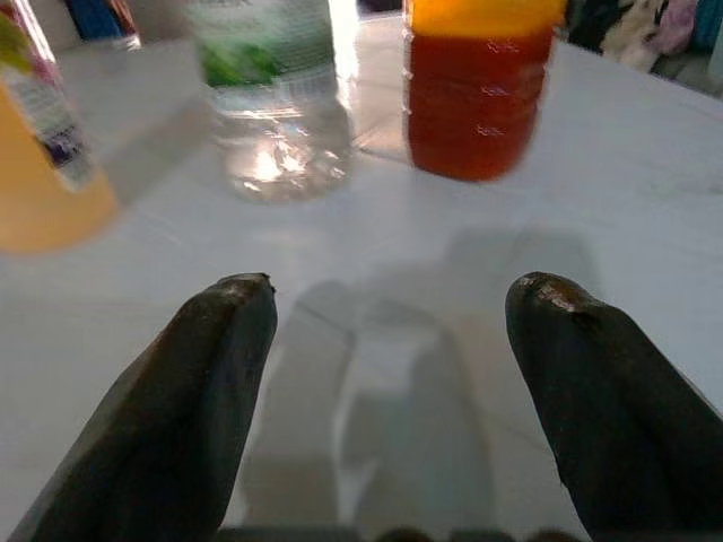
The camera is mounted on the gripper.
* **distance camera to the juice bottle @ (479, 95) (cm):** 19.6
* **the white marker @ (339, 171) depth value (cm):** not in view
